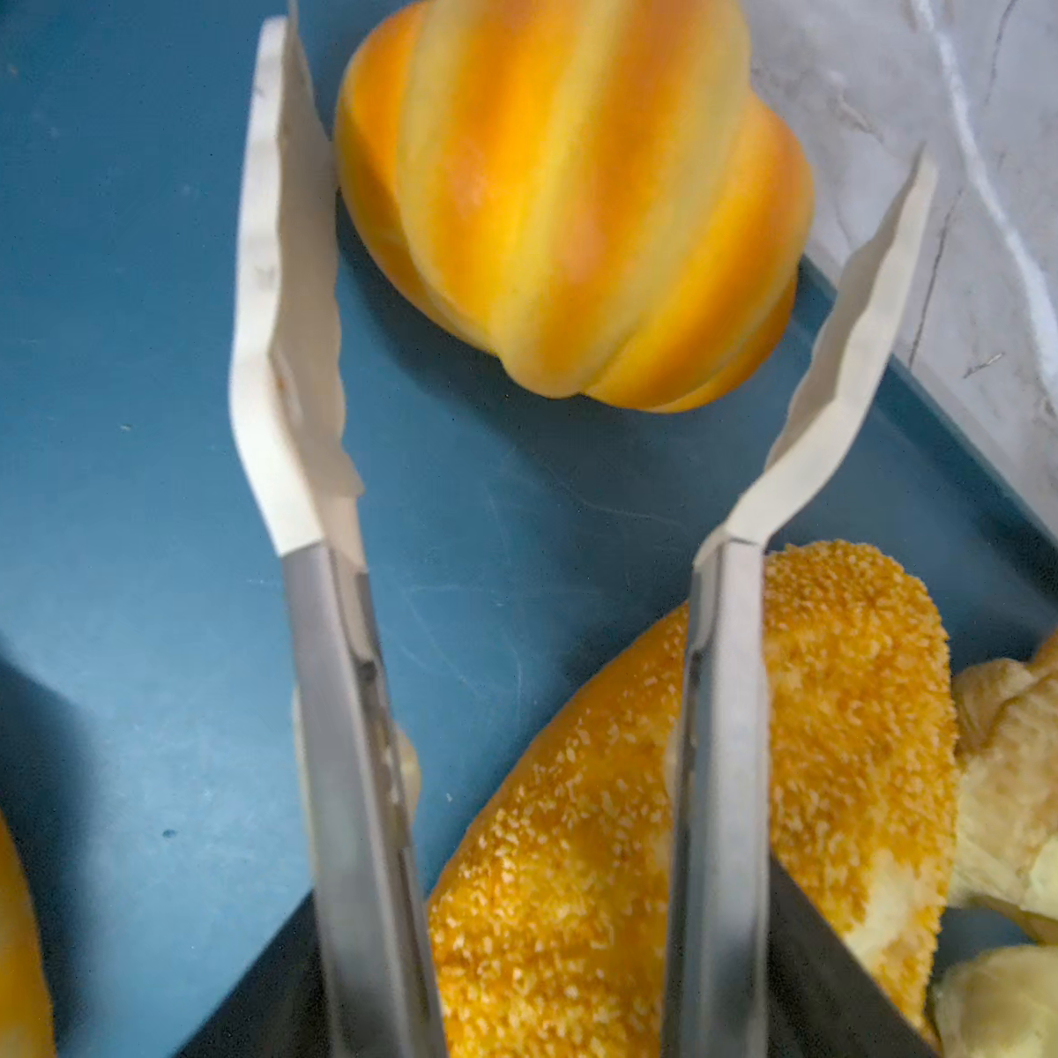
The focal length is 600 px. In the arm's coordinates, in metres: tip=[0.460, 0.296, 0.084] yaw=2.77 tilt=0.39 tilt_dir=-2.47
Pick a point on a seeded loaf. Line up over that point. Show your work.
Seeded loaf: at (547, 869)
Going straight down, the gripper lands at: (502, 709)
Offset right in the image ~ 0.004 m
Offset up in the image ~ -0.017 m
Image right, in the arm's axes = (cos(yaw), sin(yaw)) = (cos(2.77), sin(2.77)) = (-0.932, 0.363)
Image up, in the arm's axes = (-sin(yaw), cos(yaw)) = (-0.363, -0.932)
Move = offset right * image right + offset up * image up = 0.004 * (-0.932, 0.363) + (-0.017) * (-0.363, -0.932) = (0.002, 0.017) m
Goal = tip + move = (0.460, 0.296) + (0.002, 0.017) = (0.462, 0.313) m
Length of the move = sqrt(0.002**2 + 0.017**2) = 0.017 m
Already lined up (within 0.02 m)? 0.017 < 0.02, so yes
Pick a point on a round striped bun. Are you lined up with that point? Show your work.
Round striped bun: at (574, 201)
Going straight down, the gripper lands at: (502, 709)
Offset right in the image ~ 0.005 m
Offset up in the image ~ 0.094 m
Image right, in the arm's axes = (cos(yaw), sin(yaw)) = (cos(2.77), sin(2.77)) = (-0.932, 0.363)
Image up, in the arm's axes = (-sin(yaw), cos(yaw)) = (-0.363, -0.932)
Move = offset right * image right + offset up * image up = 0.005 * (-0.932, 0.363) + 0.094 * (-0.363, -0.932) = (-0.039, -0.086) m
Goal = tip + move = (0.460, 0.296) + (-0.039, -0.086) = (0.421, 0.210) m
Length of the move = sqrt((-0.039)**2 + (-0.086)**2) = 0.094 m
Lined up (within 0.02 m)? 0.094 >= 0.02, so no
